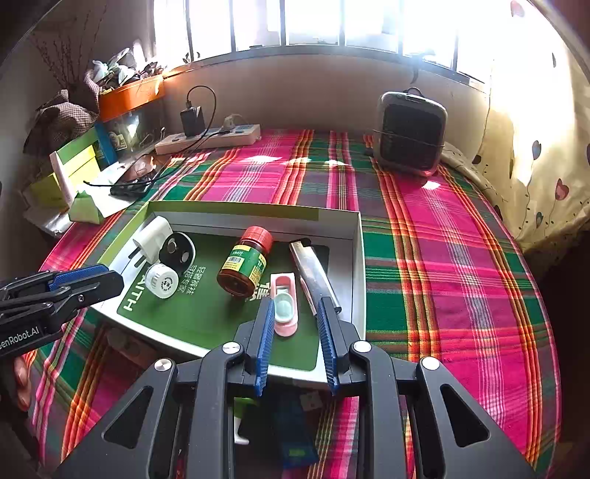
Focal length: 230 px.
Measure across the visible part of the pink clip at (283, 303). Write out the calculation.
Real size ≈ 4.7 cm
Edges: (281, 273), (286, 336)
Size in the image = √((286 − 281)² + (336 − 273)²) = 63 px
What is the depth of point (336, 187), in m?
0.300
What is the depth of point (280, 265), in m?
0.204
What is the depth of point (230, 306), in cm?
17.5
